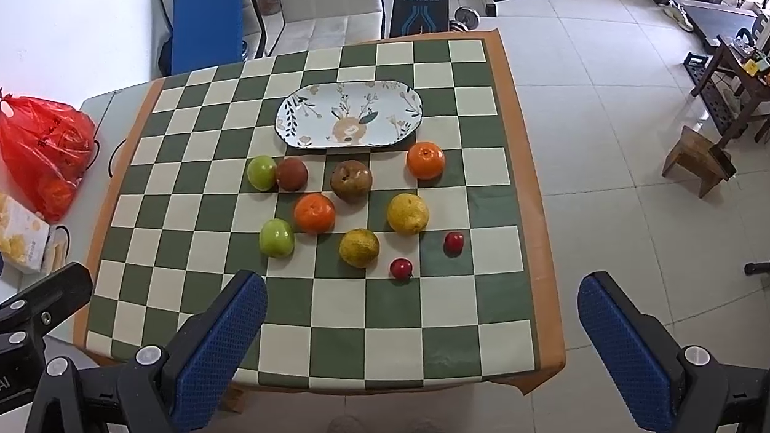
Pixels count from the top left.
Would the claim that the yellow lemon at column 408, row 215 is smaller than the oval patterned plate at column 347, row 112 be incorrect for the real objects?
[A] no
[B] yes
Answer:
A
Placing ten identical items end to end, which would make the longer row: ten of the yellow lemon or the oval patterned plate at column 347, row 112?
[A] the yellow lemon
[B] the oval patterned plate
Answer:
B
